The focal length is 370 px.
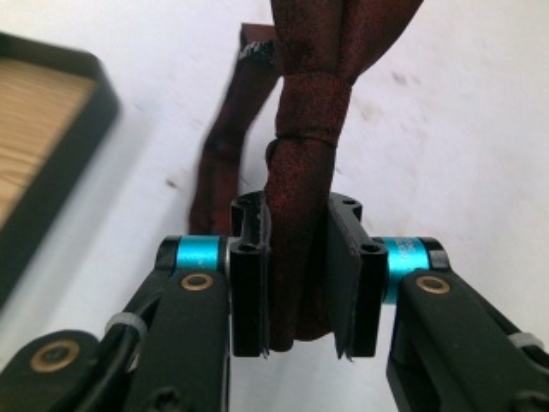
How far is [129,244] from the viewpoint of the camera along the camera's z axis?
0.183 meters

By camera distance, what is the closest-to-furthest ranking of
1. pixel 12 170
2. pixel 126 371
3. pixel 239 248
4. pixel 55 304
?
1. pixel 126 371
2. pixel 239 248
3. pixel 55 304
4. pixel 12 170

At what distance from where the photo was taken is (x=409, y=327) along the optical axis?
2.69 inches

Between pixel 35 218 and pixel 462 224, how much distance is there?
207mm

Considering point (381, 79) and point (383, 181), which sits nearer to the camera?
point (383, 181)

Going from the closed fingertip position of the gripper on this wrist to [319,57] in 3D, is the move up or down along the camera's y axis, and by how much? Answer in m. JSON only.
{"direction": "up", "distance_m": 0.038}

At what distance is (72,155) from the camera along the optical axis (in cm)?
18.6

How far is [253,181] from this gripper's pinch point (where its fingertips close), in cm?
8.7

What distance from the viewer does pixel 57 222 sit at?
188 mm

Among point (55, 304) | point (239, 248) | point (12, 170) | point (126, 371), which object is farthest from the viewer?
point (12, 170)

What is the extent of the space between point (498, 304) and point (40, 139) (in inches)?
9.65

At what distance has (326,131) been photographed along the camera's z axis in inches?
3.10

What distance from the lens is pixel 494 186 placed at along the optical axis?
19.4cm

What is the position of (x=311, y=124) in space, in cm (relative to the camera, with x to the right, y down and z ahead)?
(0.8, -1.7, 7.8)

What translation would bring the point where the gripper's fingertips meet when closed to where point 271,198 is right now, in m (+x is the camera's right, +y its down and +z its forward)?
(-0.005, -0.009, -0.029)

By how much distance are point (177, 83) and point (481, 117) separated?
177mm

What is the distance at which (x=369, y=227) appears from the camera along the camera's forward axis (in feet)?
0.609

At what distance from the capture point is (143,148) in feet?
0.678

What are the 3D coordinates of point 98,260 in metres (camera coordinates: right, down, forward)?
(-0.087, 0.027, 0.180)

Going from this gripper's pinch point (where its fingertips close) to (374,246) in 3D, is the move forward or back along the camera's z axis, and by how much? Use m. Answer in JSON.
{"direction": "back", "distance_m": 0.035}

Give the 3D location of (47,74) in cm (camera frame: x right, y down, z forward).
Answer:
(-13.8, -8.0, 21.8)

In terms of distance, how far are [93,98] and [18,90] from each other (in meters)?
0.066

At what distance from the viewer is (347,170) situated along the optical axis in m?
0.199

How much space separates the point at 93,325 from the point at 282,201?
13.2 cm

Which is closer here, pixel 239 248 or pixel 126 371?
pixel 126 371
